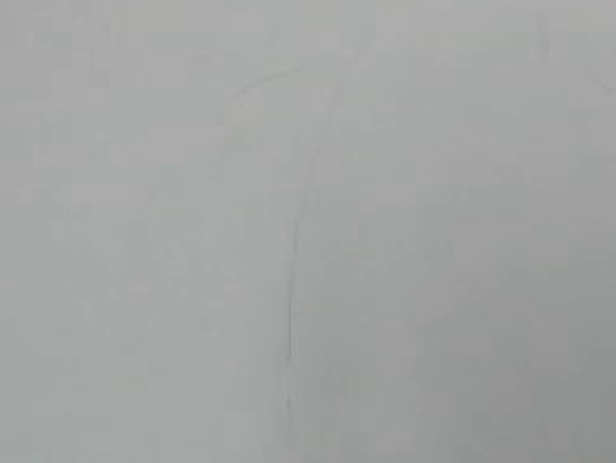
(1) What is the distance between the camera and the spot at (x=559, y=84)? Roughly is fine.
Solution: About 46 cm
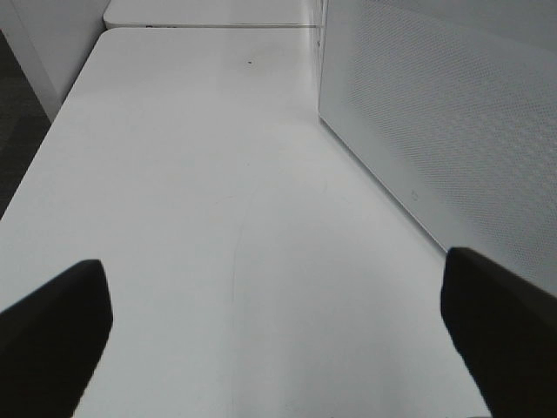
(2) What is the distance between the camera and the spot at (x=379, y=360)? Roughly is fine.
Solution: About 35 cm
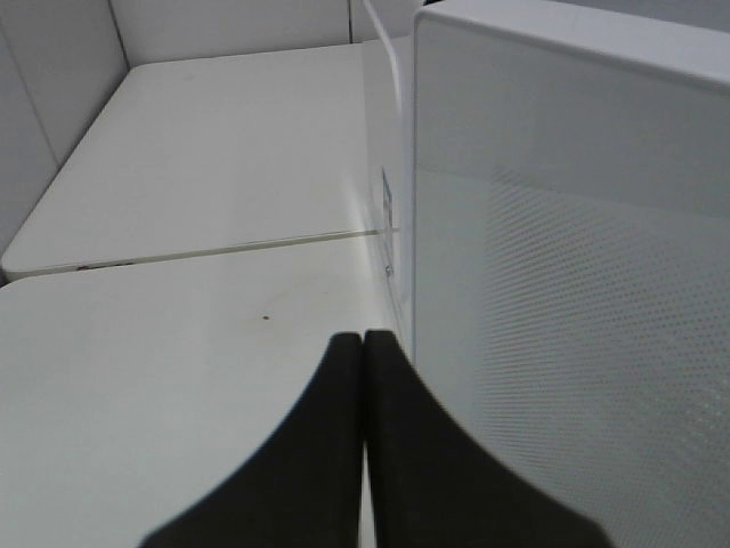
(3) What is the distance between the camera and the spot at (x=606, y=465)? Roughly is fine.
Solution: About 21 cm
